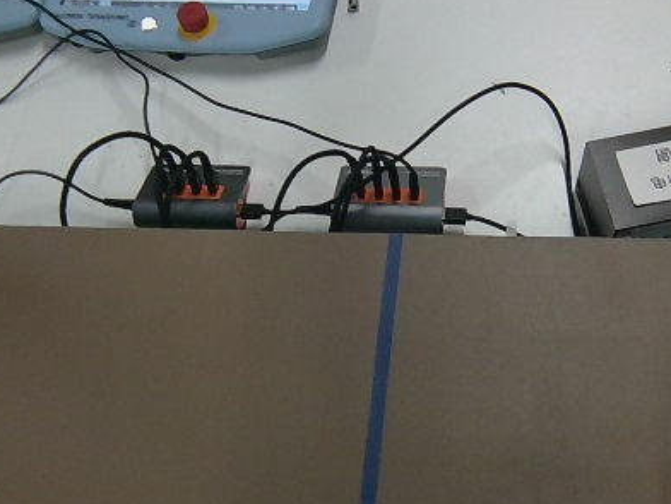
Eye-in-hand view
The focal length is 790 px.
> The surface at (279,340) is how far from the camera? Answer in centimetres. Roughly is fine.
About 53 centimetres
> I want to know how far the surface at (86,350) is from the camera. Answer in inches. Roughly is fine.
About 22 inches
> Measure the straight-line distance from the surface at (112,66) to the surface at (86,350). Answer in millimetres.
About 363 millimetres
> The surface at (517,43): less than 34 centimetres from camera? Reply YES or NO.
NO
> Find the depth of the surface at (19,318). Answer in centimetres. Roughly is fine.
About 57 centimetres
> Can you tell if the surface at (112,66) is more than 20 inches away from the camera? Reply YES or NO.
YES
